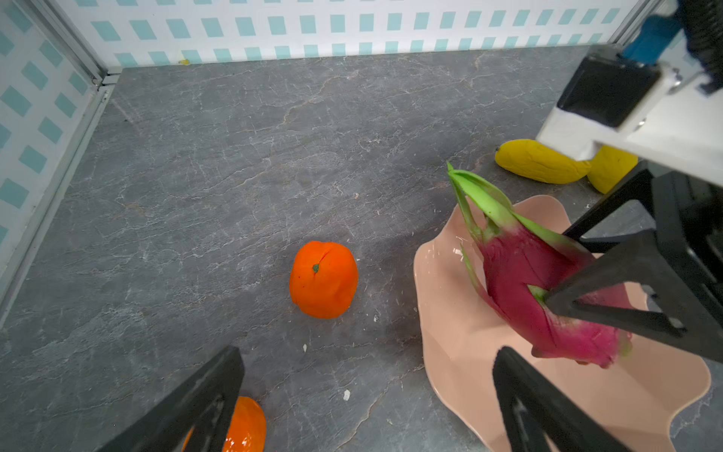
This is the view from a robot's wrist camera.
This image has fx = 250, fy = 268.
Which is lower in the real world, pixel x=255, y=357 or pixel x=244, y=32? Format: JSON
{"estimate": "pixel x=255, y=357"}
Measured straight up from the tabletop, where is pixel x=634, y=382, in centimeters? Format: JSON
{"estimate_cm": 3.8}
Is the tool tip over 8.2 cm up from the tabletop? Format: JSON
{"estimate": true}
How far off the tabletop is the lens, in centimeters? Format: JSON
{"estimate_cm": 29.5}
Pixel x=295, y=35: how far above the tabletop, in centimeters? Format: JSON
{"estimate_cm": 2.0}
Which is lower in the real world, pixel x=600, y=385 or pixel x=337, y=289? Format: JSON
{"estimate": "pixel x=600, y=385"}
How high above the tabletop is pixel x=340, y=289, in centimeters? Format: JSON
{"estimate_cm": 5.9}
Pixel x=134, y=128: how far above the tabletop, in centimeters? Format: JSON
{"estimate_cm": 0.0}
